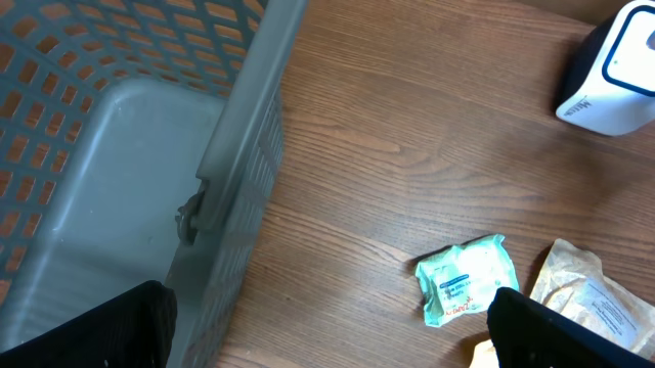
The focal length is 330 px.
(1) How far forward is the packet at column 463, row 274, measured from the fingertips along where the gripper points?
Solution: 215 mm
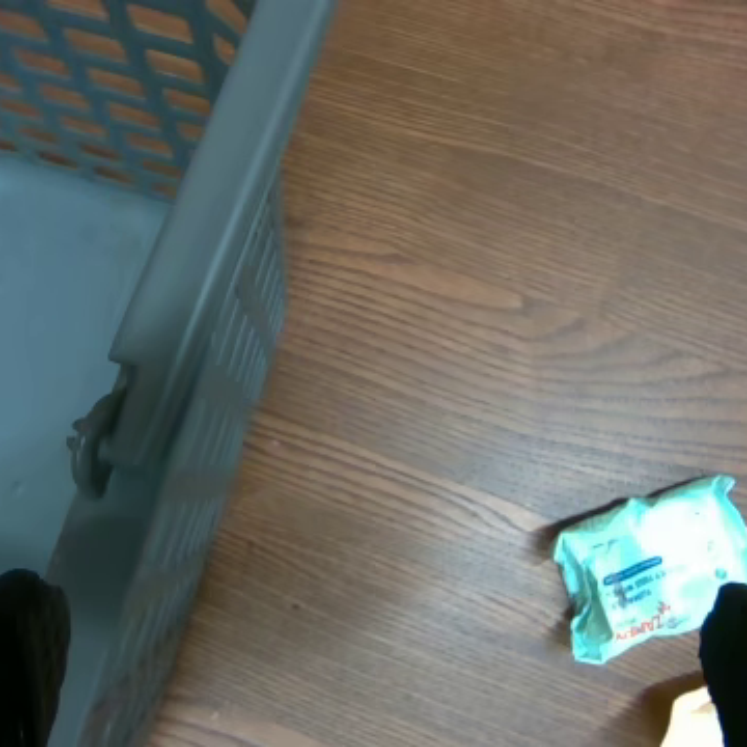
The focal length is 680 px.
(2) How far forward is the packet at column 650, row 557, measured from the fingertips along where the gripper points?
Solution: 215 mm
